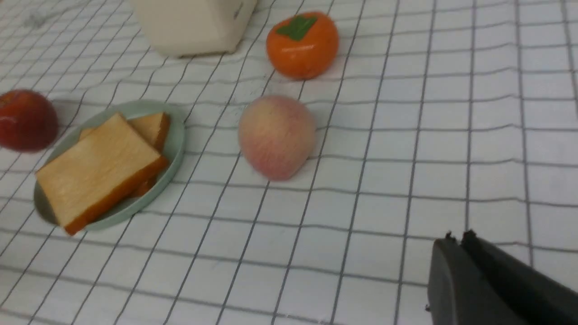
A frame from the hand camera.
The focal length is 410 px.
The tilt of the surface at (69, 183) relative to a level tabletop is 1°.
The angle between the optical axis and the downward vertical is 42°.
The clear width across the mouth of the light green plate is 18.4 cm.
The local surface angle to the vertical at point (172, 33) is 1°.
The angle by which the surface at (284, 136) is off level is 53°.
